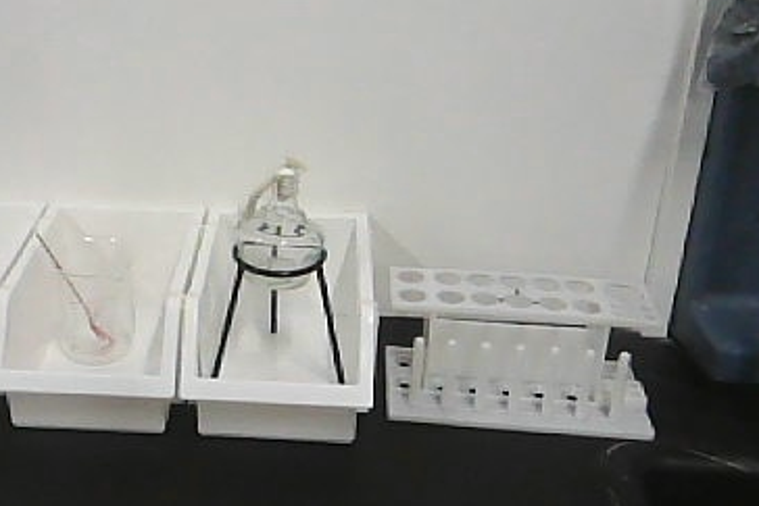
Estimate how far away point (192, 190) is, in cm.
99.9
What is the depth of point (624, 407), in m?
0.877
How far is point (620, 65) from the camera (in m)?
0.914
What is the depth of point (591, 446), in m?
0.851
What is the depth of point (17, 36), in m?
0.942
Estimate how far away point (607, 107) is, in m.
0.929
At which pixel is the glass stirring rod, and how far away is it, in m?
(99, 330), 0.966 m
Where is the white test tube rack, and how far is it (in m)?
(497, 348), 0.900 m
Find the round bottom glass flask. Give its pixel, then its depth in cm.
(280, 246), 90.4 cm
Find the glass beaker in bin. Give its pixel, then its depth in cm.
(96, 273), 101.5 cm
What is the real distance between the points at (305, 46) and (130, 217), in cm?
23.8
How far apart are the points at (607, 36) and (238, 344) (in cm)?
43.5
